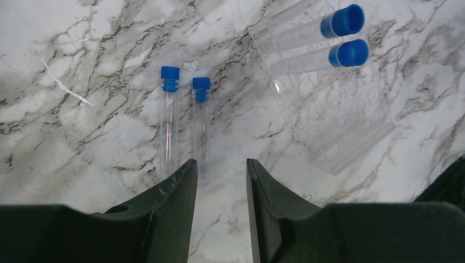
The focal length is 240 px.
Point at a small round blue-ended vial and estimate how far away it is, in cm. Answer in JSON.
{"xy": [170, 71], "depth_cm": 16.1}
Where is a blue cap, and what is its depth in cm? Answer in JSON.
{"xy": [349, 53], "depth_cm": 11.7}
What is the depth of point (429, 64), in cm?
26.0
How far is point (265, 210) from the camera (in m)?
0.073
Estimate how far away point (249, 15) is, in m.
0.183
